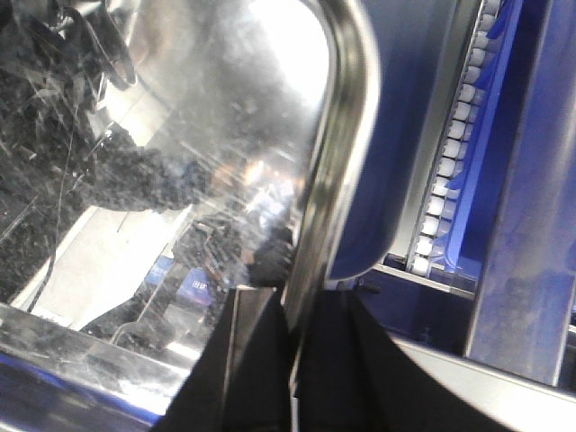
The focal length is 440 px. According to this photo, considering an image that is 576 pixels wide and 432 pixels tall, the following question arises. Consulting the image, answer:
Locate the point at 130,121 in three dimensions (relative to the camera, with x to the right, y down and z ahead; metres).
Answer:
(-0.053, -0.027, 0.151)

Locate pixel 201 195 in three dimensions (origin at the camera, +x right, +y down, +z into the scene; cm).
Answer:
(-2.8, -0.2, 14.6)

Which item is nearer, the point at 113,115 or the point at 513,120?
the point at 113,115

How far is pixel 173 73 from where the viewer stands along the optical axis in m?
0.142

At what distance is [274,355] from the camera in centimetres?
8.6

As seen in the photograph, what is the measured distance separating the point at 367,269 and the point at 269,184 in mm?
83

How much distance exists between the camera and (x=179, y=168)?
0.483 ft

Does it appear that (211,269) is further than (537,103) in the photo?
No

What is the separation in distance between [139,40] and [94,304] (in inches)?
3.95

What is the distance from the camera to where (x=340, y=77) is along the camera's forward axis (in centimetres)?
12.9

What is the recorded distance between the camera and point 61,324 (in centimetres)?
17.8

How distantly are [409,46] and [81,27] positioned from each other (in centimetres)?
15.2

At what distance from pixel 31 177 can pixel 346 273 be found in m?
0.131

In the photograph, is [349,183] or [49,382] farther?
[49,382]

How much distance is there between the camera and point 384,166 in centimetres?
21.7

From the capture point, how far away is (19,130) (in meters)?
0.162

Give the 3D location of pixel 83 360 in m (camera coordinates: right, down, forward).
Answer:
(-0.082, 0.064, 0.180)

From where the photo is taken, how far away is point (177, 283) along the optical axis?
161 millimetres

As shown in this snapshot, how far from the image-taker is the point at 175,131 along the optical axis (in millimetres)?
145

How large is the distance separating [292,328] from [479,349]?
0.394ft

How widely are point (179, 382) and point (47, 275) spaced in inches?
2.63
